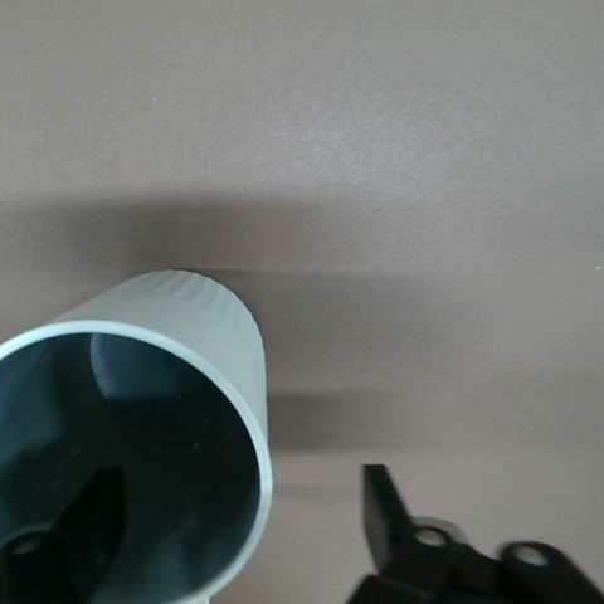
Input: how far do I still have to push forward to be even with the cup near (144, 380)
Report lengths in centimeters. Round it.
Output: 5 centimeters
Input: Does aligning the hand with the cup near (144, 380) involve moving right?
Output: nope
